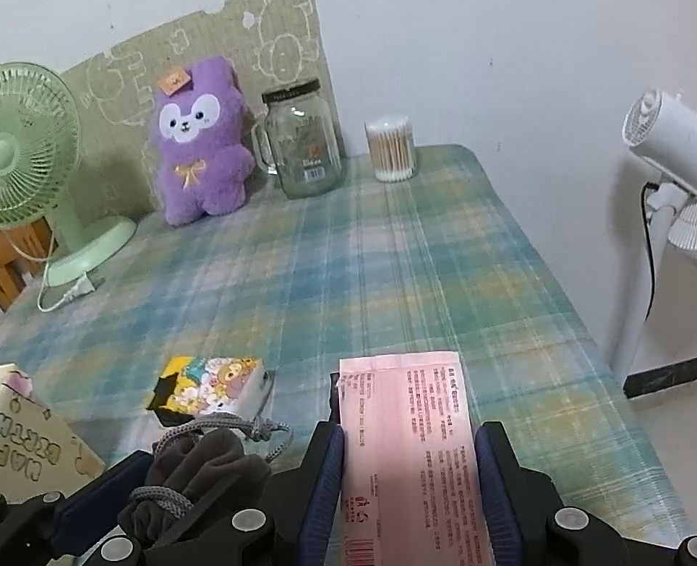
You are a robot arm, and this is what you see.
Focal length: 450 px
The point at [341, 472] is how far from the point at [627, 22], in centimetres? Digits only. 75
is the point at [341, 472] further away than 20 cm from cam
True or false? false
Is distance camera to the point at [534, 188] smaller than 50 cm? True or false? false
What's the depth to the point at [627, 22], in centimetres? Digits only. 51
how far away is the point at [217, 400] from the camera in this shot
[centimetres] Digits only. 26
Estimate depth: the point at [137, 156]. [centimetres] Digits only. 66
